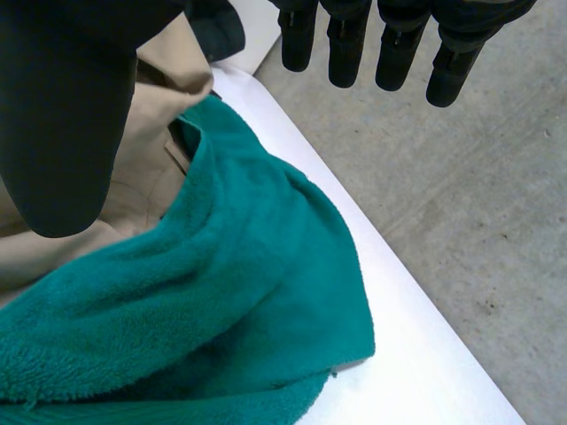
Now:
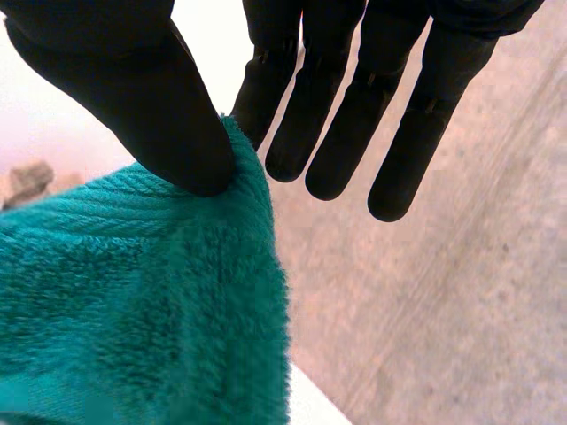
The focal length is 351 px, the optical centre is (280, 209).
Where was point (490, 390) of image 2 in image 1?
[547, 231]
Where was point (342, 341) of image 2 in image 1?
[398, 169]
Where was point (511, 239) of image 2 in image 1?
out of view
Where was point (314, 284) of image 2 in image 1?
[382, 110]
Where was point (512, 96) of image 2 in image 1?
out of view
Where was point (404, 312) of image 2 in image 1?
[477, 148]
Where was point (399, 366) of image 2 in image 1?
[453, 199]
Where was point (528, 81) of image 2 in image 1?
out of view
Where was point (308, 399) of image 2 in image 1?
[352, 214]
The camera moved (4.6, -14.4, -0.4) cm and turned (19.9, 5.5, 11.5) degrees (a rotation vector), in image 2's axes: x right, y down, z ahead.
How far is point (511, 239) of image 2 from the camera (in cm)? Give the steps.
Same point in image 1: out of view, so can't triangulate
Estimated depth ≈ 57.1 cm
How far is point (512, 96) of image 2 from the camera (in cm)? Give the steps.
Same point in image 1: out of view, so can't triangulate
Estimated depth ≈ 60.9 cm
